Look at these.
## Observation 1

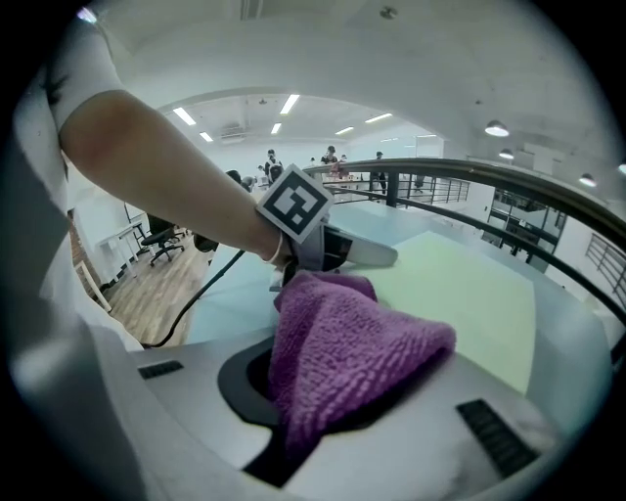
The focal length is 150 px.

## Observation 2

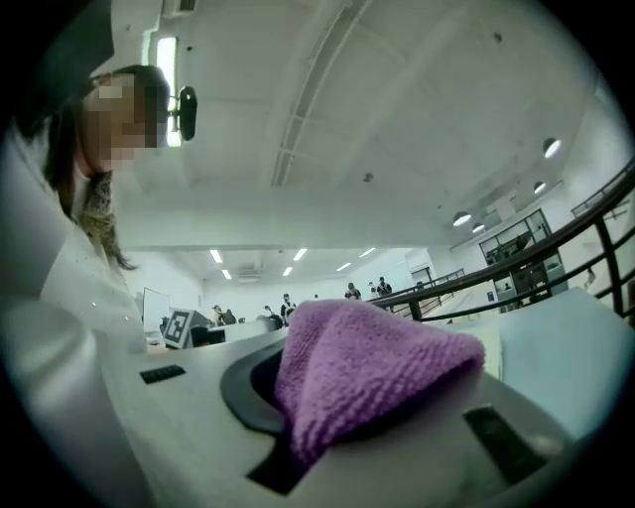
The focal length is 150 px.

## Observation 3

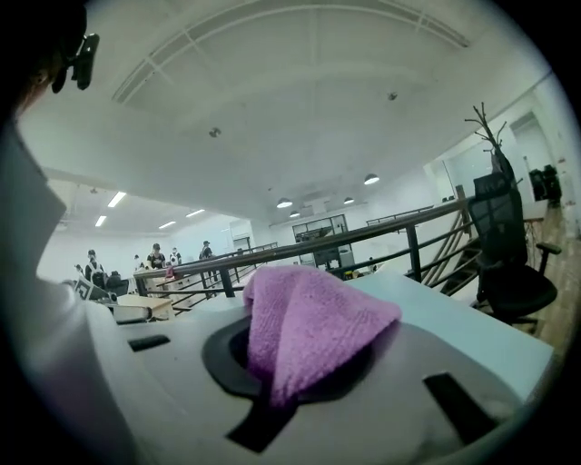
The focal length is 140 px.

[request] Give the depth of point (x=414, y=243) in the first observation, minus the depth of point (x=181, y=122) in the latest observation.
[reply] -1596 mm
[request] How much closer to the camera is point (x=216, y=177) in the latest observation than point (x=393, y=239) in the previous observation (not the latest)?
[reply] 498 mm
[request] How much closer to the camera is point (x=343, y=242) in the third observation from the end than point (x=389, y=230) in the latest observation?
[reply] 655 mm
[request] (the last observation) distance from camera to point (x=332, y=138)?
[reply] 3301 mm
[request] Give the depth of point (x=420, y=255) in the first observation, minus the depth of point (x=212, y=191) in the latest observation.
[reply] -2915 mm
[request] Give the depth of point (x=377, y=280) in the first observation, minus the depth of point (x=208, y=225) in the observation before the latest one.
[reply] -2045 mm
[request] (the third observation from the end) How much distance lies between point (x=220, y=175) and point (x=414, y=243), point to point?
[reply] 313 mm
